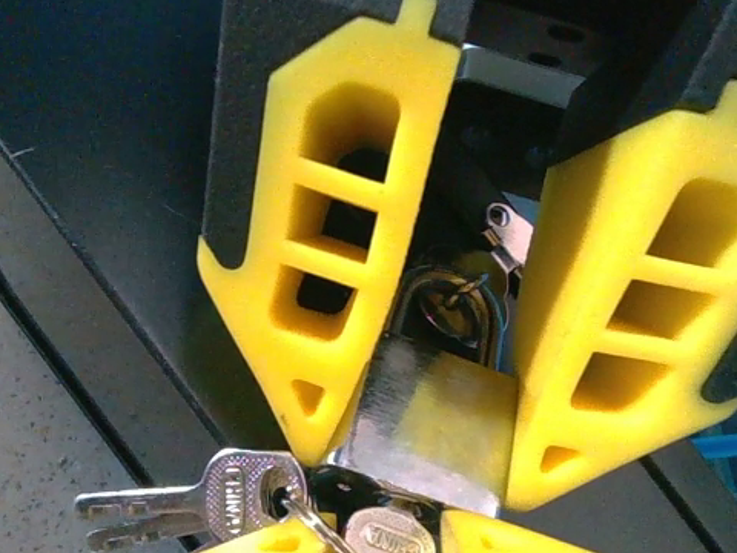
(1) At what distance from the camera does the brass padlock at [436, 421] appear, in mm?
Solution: 89mm
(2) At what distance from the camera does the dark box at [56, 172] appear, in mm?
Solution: 112mm
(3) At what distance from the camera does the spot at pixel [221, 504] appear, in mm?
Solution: 95mm
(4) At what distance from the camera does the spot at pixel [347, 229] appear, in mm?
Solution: 77mm
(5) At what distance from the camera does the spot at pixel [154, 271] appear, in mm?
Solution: 111mm
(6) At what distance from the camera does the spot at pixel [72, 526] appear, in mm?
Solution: 259mm
